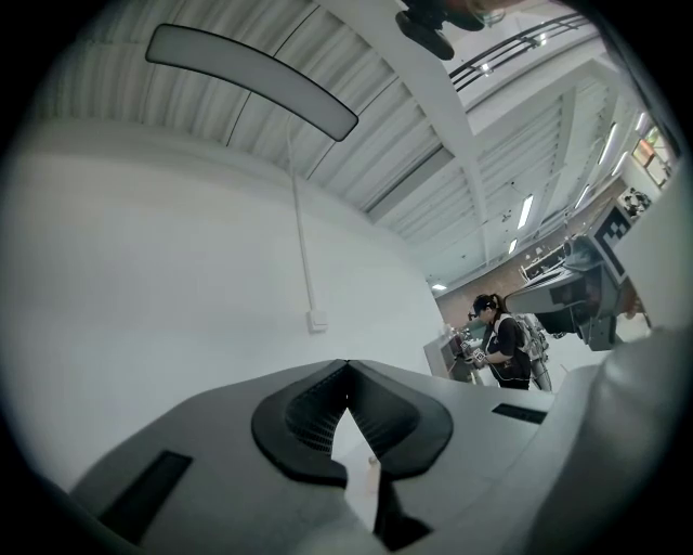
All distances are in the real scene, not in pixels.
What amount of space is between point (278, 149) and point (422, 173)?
1.37 meters

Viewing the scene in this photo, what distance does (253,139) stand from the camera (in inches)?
35.22

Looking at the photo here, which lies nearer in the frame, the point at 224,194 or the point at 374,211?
the point at 224,194

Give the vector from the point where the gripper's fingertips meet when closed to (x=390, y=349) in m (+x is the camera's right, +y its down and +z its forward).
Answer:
(0.276, 0.418, 0.890)

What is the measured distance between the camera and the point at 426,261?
3860 mm

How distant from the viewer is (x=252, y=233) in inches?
27.89

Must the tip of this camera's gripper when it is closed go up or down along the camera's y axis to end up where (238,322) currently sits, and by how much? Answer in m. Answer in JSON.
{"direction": "down", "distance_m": 0.104}

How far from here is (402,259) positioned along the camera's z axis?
206.1 cm

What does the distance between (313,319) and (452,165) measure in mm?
1842

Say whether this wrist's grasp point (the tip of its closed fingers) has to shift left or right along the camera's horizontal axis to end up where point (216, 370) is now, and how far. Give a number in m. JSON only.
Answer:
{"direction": "left", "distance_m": 0.410}

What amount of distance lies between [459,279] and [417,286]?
5229 millimetres

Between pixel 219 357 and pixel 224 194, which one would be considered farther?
pixel 224 194

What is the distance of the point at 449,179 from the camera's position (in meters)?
1.68

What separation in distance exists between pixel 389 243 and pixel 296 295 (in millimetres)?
1577

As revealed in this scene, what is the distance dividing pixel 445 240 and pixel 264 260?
3495mm

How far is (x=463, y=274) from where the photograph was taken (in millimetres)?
5615

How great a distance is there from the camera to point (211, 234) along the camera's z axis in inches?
22.00

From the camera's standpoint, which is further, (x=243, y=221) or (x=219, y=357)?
(x=243, y=221)

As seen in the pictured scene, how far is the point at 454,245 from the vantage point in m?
3.37

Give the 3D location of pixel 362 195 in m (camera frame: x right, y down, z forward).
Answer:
(0.168, -0.910, 1.689)

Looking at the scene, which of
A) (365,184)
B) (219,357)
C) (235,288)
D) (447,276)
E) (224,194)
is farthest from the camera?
(447,276)

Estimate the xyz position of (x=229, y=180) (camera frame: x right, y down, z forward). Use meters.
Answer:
(-0.677, -0.560, 0.734)

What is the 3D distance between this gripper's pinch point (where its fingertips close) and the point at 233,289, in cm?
61.1

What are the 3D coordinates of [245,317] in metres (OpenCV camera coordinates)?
(-0.369, 0.143, 0.528)

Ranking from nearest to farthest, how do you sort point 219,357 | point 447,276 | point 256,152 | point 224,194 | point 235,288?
point 219,357 → point 235,288 → point 224,194 → point 256,152 → point 447,276

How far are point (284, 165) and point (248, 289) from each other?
1.16 metres

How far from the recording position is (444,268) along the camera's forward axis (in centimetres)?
464.2
